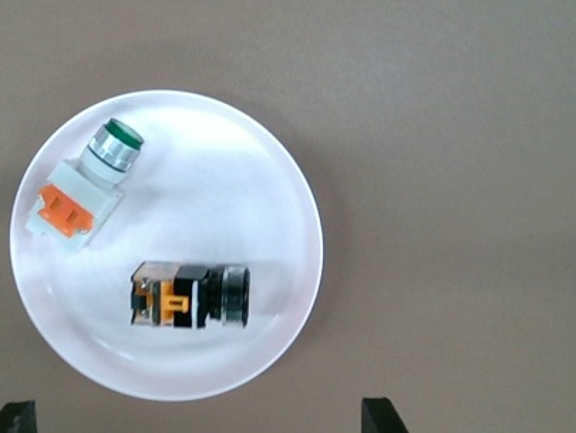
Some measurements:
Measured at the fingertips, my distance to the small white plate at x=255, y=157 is 7.1 inches.
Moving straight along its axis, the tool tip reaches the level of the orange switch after 5.5 inches.
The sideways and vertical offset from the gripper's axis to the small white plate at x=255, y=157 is 0.9 inches to the right and 2.8 inches up.
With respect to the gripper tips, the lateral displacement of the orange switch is 0.5 inches to the left.
